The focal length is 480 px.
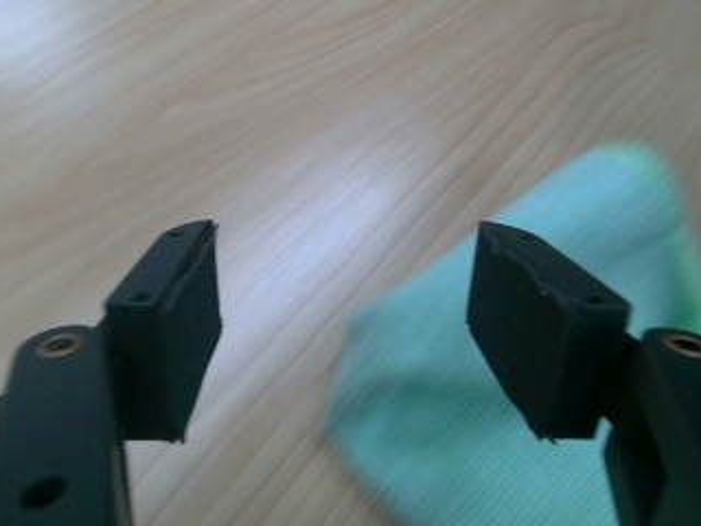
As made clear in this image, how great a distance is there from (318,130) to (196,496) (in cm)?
15.3

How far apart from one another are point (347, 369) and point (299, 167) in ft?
0.29

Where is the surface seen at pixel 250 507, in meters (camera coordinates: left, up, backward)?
(0.032, -0.077, -0.147)

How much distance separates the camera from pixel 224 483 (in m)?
0.15

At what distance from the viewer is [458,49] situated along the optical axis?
253mm

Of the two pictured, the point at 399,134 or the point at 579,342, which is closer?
the point at 579,342

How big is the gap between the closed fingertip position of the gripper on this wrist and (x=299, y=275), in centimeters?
7.5

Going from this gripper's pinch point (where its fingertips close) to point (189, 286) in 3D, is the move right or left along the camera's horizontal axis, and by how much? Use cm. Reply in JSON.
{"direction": "left", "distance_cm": 3.1}

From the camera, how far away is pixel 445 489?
15.9 centimetres

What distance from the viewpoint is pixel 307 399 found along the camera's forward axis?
165mm

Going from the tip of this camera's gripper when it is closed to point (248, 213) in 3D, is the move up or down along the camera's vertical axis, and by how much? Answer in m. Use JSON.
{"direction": "up", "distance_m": 0.022}

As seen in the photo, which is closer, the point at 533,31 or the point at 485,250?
the point at 485,250

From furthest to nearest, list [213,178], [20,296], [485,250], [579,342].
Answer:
[213,178], [20,296], [485,250], [579,342]

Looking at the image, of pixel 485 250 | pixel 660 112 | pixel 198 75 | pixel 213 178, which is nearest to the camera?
pixel 485 250

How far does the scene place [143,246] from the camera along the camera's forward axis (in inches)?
6.94

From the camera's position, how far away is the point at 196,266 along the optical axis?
89 millimetres

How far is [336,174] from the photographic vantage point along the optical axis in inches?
8.10

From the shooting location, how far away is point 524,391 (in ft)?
0.30

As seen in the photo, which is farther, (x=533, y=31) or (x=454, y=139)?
(x=533, y=31)

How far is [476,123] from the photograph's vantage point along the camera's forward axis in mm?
232

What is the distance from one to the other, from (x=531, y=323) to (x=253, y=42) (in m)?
0.20

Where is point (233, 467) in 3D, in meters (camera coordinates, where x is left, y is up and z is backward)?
(0.038, -0.066, -0.151)

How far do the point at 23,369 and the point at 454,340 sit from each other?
0.460ft

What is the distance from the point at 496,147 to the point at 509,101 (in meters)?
0.03

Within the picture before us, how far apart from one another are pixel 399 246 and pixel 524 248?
0.330 ft

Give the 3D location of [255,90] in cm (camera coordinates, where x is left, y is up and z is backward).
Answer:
(4.4, 8.0, -21.7)

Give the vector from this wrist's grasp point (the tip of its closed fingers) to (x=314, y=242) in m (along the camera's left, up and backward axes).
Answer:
(0.016, 0.010, -0.078)
